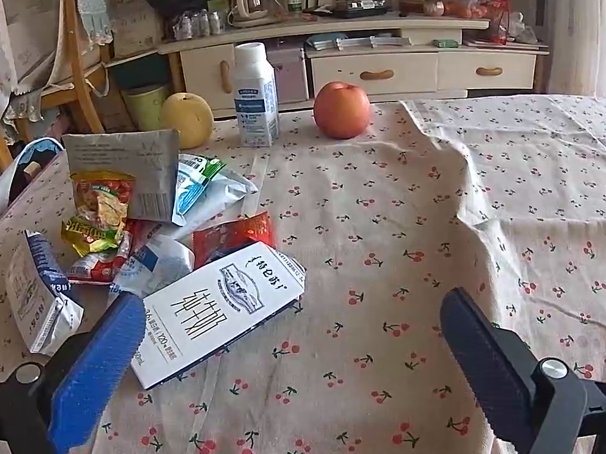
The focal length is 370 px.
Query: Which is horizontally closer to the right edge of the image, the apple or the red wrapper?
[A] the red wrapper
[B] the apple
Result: [B] the apple
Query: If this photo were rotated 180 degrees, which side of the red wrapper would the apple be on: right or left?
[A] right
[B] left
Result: [B] left
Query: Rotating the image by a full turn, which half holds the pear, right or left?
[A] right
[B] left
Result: [B] left
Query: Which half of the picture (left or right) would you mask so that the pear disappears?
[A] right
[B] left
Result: [B] left
